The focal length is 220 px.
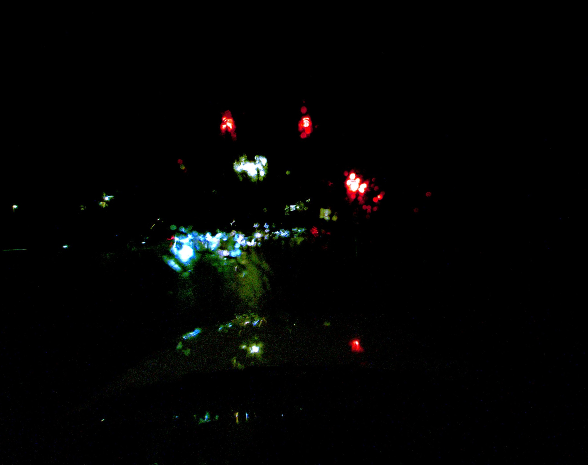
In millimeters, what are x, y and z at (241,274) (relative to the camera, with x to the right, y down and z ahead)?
(-2064, 1567, 8032)

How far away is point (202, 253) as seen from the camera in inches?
745

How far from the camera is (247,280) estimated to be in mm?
7203

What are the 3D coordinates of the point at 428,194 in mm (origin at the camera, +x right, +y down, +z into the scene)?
(3072, -848, 5168)

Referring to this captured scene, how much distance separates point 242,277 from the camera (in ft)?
24.8

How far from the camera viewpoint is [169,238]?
35.7 metres

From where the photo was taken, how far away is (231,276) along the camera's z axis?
758 cm

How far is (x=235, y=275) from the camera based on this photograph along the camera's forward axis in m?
7.79

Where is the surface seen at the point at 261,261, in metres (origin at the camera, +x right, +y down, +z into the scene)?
(-1.88, 1.55, 11.38)

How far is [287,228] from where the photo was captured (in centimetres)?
7083

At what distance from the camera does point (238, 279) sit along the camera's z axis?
716cm

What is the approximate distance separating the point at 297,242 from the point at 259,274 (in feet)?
206

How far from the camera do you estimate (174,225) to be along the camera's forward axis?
31852 millimetres

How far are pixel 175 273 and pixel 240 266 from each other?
2.59 metres
